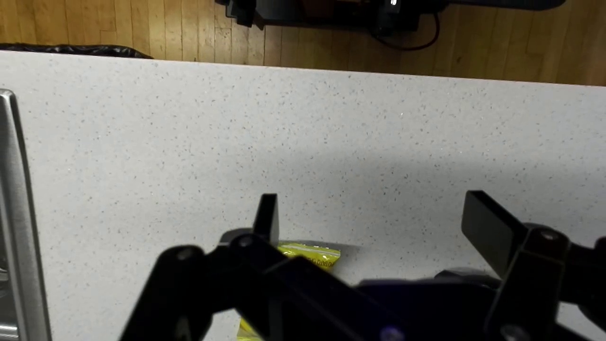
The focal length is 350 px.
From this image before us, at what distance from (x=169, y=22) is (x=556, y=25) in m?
1.273

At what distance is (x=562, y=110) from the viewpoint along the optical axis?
366mm

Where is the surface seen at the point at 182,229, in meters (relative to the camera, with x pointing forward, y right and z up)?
(0.426, -0.151, -0.071)

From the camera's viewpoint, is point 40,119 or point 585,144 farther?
point 40,119

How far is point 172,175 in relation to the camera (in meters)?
0.410

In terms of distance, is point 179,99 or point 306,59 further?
point 306,59

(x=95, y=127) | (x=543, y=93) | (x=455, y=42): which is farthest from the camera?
(x=455, y=42)

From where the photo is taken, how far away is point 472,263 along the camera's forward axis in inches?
16.30

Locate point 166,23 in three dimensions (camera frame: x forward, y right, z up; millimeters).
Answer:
(1177, -469, 502)

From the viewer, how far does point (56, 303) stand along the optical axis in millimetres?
464

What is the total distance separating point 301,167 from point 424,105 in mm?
150

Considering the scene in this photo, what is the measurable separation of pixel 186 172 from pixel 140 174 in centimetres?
5.6

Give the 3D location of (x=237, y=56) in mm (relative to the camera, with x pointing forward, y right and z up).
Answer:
(1193, -231, 395)

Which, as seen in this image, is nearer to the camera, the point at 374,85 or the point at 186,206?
the point at 374,85

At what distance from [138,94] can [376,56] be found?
947 mm

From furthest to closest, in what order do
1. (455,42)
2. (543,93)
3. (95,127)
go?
1. (455,42)
2. (95,127)
3. (543,93)

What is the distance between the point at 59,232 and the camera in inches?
17.24

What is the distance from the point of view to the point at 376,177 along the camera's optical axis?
0.396m

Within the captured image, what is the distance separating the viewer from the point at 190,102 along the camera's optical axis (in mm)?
388

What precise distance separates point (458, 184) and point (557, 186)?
10.7 cm

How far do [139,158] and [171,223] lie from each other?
87 mm

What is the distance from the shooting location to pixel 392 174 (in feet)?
1.293

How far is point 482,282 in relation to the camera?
1.182ft
